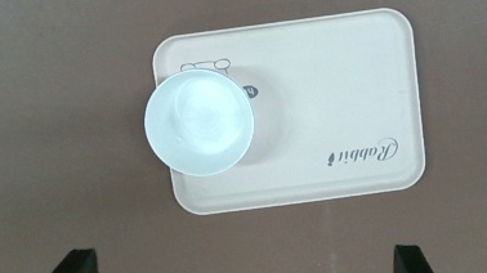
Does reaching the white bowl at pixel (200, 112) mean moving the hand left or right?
left
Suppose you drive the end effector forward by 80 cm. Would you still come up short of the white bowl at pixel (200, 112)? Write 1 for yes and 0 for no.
0
